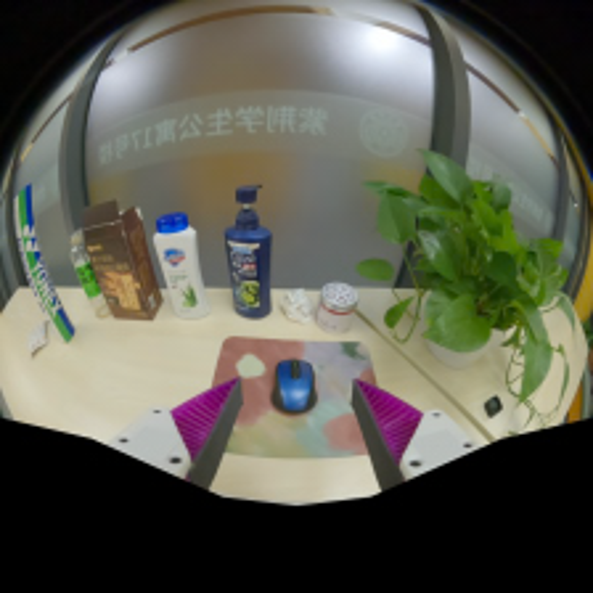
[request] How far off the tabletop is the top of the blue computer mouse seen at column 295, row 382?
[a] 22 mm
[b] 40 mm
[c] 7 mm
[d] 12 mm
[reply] b
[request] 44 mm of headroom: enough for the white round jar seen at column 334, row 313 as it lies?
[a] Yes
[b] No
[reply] b
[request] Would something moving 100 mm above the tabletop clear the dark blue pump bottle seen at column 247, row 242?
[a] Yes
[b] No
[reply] b
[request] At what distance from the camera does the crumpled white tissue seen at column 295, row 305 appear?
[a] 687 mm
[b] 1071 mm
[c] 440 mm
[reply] c
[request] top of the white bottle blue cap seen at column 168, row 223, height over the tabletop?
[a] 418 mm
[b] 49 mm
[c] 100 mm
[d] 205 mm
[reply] d
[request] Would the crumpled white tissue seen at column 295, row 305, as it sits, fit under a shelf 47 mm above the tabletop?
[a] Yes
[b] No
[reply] a
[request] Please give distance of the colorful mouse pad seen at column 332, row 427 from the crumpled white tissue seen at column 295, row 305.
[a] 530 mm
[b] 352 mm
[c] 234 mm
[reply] c
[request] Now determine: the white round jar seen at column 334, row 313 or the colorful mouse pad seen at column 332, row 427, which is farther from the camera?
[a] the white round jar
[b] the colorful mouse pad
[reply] a
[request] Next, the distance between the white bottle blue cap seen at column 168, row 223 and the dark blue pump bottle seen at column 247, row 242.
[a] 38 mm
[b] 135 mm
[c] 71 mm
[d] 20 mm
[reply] b
